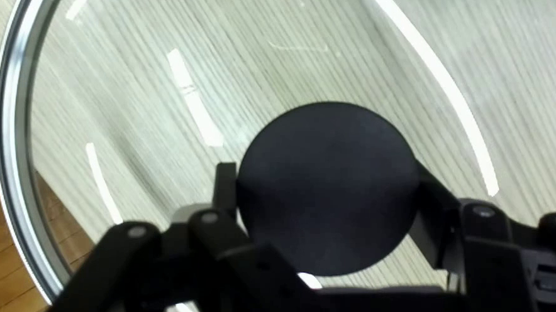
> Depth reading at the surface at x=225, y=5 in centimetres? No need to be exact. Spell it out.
Twenty-nine centimetres.
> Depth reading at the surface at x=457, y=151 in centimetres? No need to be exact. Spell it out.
Thirty-two centimetres.
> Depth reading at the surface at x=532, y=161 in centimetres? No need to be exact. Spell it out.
Thirty-three centimetres.
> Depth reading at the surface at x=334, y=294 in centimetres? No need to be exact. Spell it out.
Ten centimetres.
